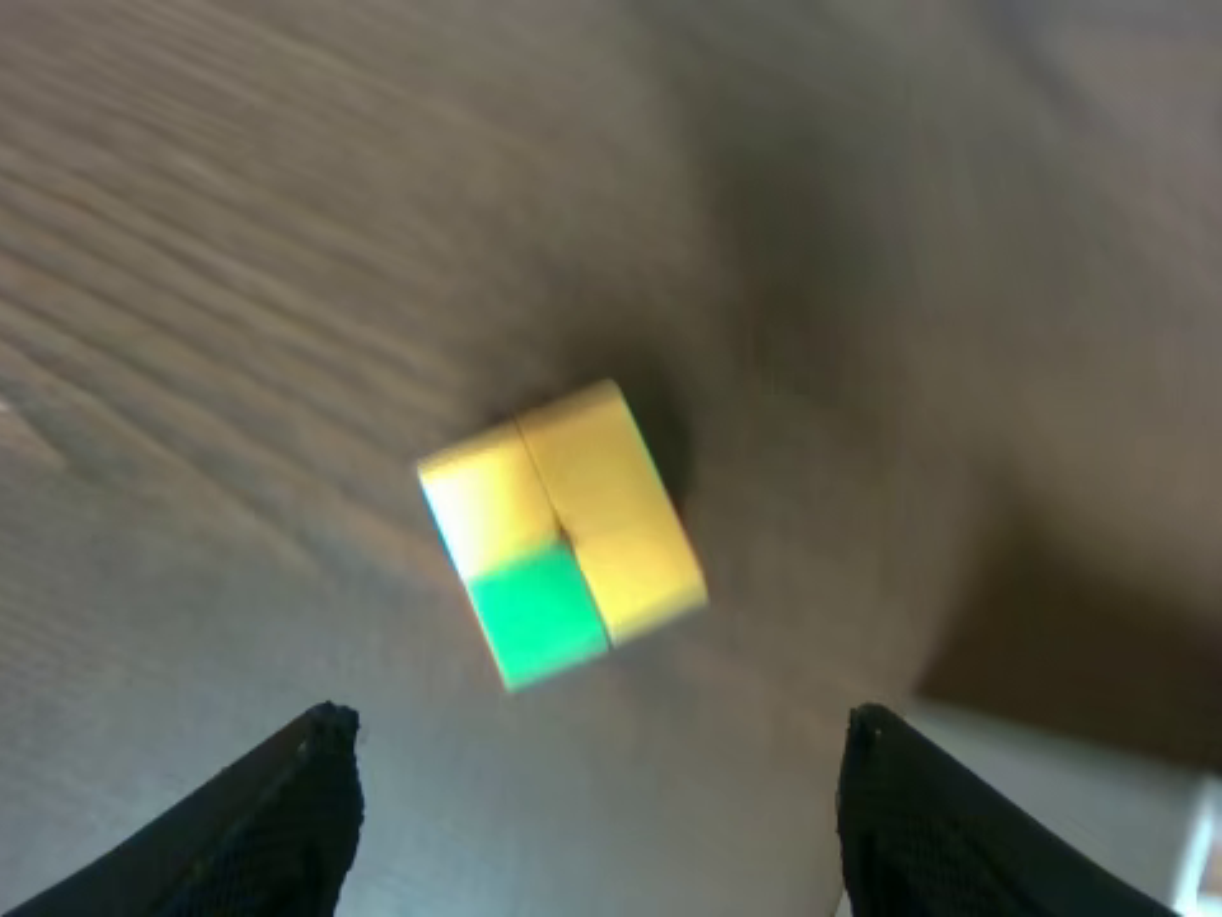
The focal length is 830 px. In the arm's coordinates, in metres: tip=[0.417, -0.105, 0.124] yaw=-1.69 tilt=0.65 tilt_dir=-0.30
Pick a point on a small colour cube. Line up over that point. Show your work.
Small colour cube: pixel (556, 513)
Where the gripper would land: (527, 686)
Error right in the image ≈ 0.006 m
Error up in the image ≈ 0.037 m
Image right, in the arm's axes = (cos(yaw), sin(yaw)) = (cos(-1.69), sin(-1.69)) = (-0.119, -0.993)
Image up, in the arm's axes = (-sin(yaw), cos(yaw)) = (0.993, -0.119)
Move = error right · image right + error up · image up = 0.006 · (-0.119, -0.993) + 0.037 · (0.993, -0.119) = (0.036, -0.010) m
Target = tip + move = (0.417, -0.105) + (0.036, -0.010) = (0.453, -0.115) m
Distance to move = √(0.036² + (-0.010)²) = 0.037 m
Lined up before the move (within 0.02 m)? 0.037 ≥ 0.02, so no
